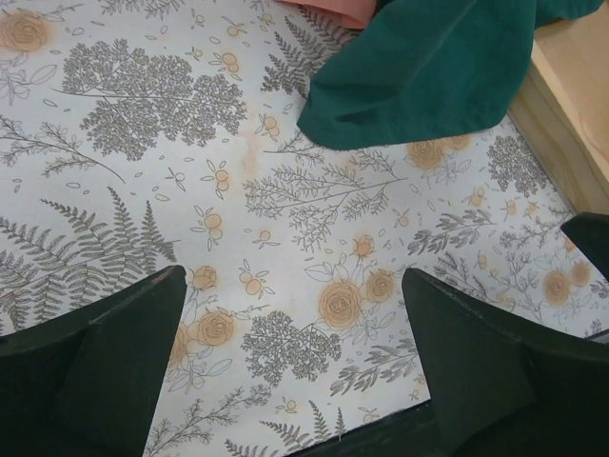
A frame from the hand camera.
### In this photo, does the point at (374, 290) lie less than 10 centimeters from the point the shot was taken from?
no

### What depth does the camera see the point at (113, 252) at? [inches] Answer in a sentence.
Along the camera's viewing axis, the point at (113, 252) is 10.5 inches out.

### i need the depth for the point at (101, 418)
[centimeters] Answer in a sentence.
The depth of the point at (101, 418) is 8.8 centimeters.

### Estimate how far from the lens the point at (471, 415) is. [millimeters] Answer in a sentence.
From where the picture was taken, the point at (471, 415) is about 93 millimeters away.

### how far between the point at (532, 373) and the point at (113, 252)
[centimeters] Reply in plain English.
Straight-line distance, the point at (532, 373) to the point at (113, 252): 26.6 centimeters.

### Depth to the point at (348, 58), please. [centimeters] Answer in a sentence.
The camera is separated from the point at (348, 58) by 26.1 centimeters.

